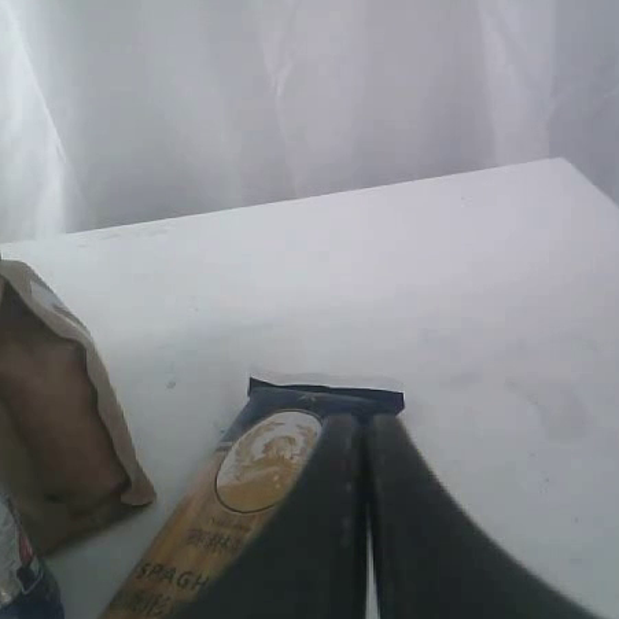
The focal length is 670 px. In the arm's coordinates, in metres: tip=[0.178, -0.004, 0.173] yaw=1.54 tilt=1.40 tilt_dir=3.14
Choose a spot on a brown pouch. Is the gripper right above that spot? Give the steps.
Brown pouch: pixel (47, 420)
Spot straight below the gripper: below the picture
Offset right in the picture ≈ -0.156 m
Offset up in the picture ≈ 0.160 m
Picture right, in the arm's axes = (cos(yaw), sin(yaw)) = (cos(1.54), sin(1.54)) = (0.031, 1.000)
Picture up, in the arm's axes = (-sin(yaw), cos(yaw)) = (-1.000, 0.031)
Move = offset right × picture right + offset up × picture up = -0.156 × (0.031, 1.000) + 0.160 × (-1.000, 0.031) = (-0.165, -0.151) m
New position = tip + move = (0.178, -0.004) + (-0.165, -0.151) = (0.013, -0.155) m
Length of the move = √((-0.165)² + (-0.151)²) = 0.224 m
Lined up (within 0.02 m)? 0.224 ≥ 0.02, so no
